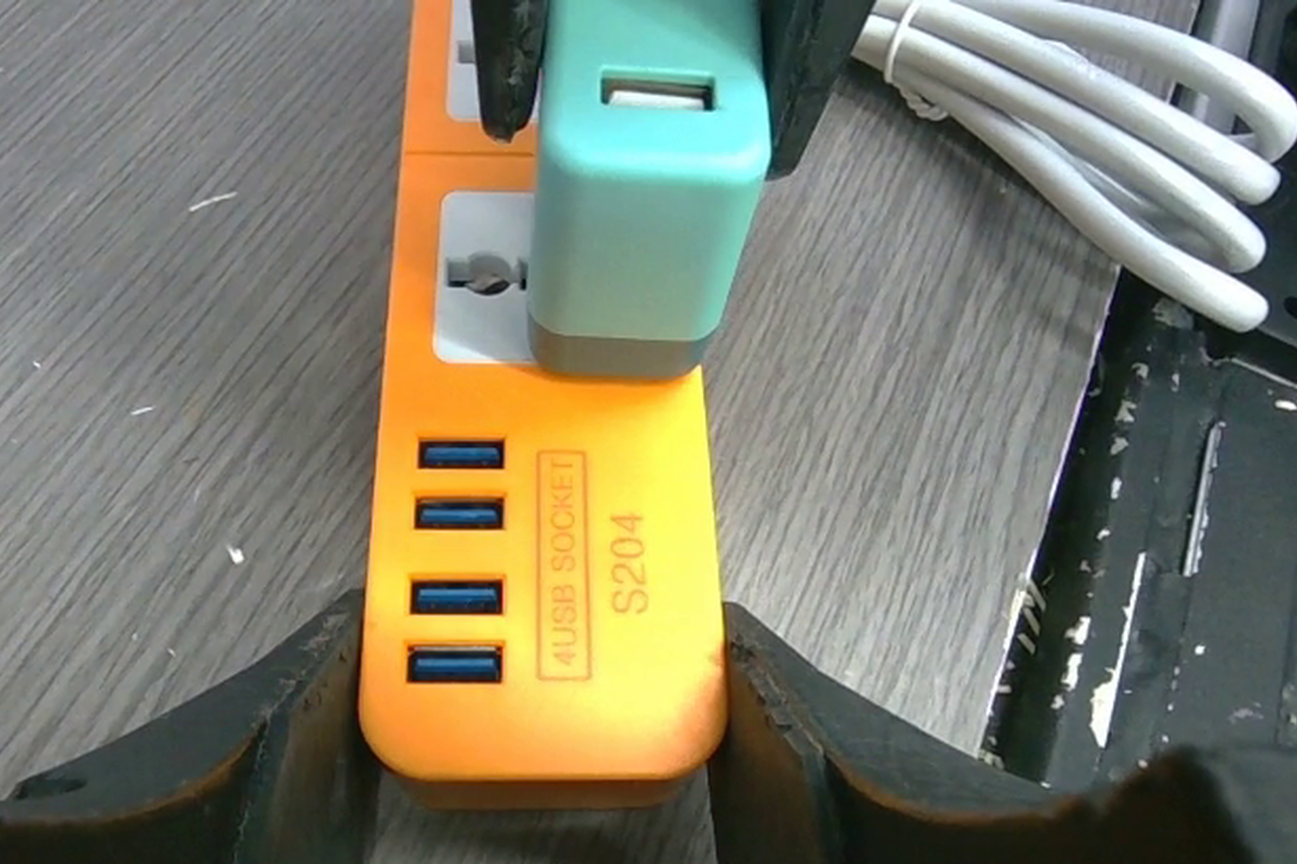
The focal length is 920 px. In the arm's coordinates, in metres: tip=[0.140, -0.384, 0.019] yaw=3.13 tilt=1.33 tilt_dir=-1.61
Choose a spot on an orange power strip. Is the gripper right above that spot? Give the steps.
Orange power strip: at (546, 592)
Going straight down, the gripper lands at: (539, 622)
Offset right in the image ≈ -0.002 m
Offset up in the image ≈ -0.005 m, ignoring height (the point only appears above the landing spot because of the viewpoint)
Image right, in the arm's axes = (cos(yaw), sin(yaw)) = (cos(3.13), sin(3.13)) = (-1.000, 0.012)
Image up, in the arm's axes = (-sin(yaw), cos(yaw)) = (-0.012, -1.000)
Move = offset right × image right + offset up × image up = -0.002 × (-1.000, 0.012) + (-0.005) × (-0.012, -1.000) = (0.002, 0.005) m
Target = tip + move = (0.140, -0.384) + (0.002, 0.005) = (0.142, -0.379) m
Distance to move = √(0.002² + 0.005²) = 0.005 m
Lined up (within 0.02 m)? 0.005 < 0.02, so yes
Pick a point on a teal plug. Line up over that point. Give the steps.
Teal plug: at (651, 117)
Going straight down, the gripper lands at: (539, 622)
Offset right in the image ≈ 0.005 m
Offset up in the image ≈ 0.033 m
Image right, in the arm's axes = (cos(yaw), sin(yaw)) = (cos(3.13), sin(3.13)) = (-1.000, 0.012)
Image up, in the arm's axes = (-sin(yaw), cos(yaw)) = (-0.012, -1.000)
Move = offset right × image right + offset up × image up = 0.005 × (-1.000, 0.012) + 0.033 × (-0.012, -1.000) = (-0.005, -0.033) m
Target = tip + move = (0.140, -0.384) + (-0.005, -0.033) = (0.135, -0.417) m
Distance to move = √((-0.005)² + (-0.033)²) = 0.033 m
Lined up to begin with (within 0.02 m)? 0.033 ≥ 0.02, so no
